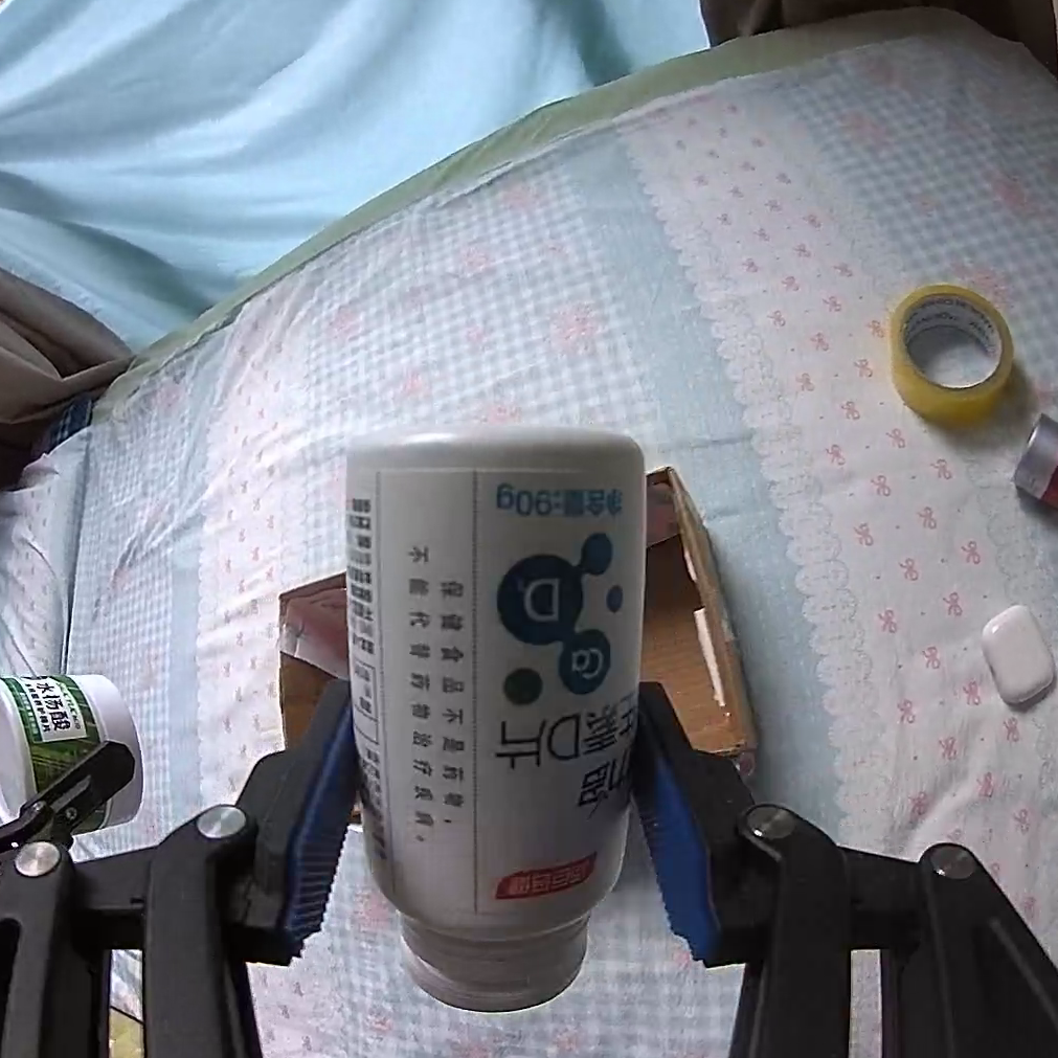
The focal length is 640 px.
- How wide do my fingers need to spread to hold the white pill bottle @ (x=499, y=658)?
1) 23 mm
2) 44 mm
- 2) 44 mm
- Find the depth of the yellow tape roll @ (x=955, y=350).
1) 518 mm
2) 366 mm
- 2) 366 mm
